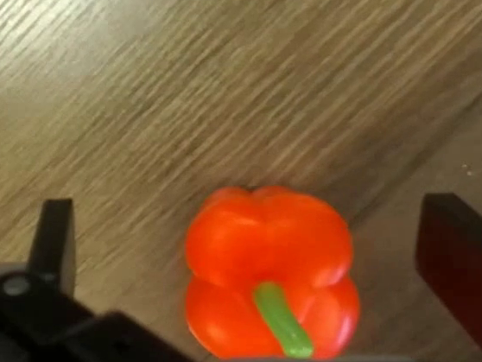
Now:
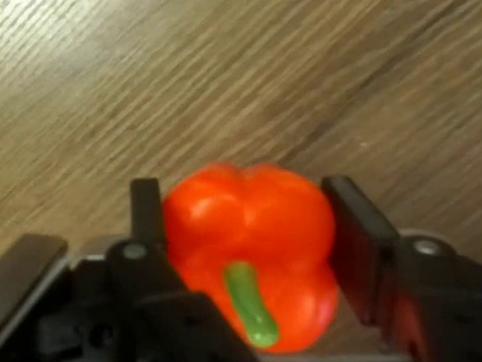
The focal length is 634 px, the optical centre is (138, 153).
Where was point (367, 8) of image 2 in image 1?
[468, 26]
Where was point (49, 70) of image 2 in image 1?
[115, 106]
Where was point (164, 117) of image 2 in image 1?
[244, 152]
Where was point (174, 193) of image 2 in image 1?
moved
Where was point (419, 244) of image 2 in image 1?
on the gripper
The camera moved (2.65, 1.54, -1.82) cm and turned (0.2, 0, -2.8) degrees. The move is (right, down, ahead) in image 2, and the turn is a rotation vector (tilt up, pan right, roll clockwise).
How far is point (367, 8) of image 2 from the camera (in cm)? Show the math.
Same point in image 1: (468, 26)
Lens distortion: small
Corrected for the turn = (468, 26) rotated by (-0.2, 0, 2.8) degrees = (474, 45)
Parallax in x = 474 - 367 = 107 px
Pixels from centre = 474 - 138 = 336 px
Depth = (focal length · move right - pixels from centre · move ahead) / parallax = (634 · 2.65 - 336 · (-1.82)) / 107 = (1680.1 - (-611.52)) / 107 = 2291.62 / 107 = 21.4 cm
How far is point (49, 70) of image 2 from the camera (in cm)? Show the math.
Same point in image 1: (115, 106)
Lens distortion: small
Corrected for the turn = (115, 106) rotated by (-0.2, 0, 2.8) degrees = (117, 107)
Parallax in x = 117 - 49 = 68 px
Pixels from centre = 117 - 138 = -21 px
Depth = (focal length · move right - pixels from centre · move ahead) / parallax = (634 · 2.65 - (-21) · (-1.82)) / 68 = (1680.1 - 38.22) / 68 = 1641.88 / 68 = 24.1 cm
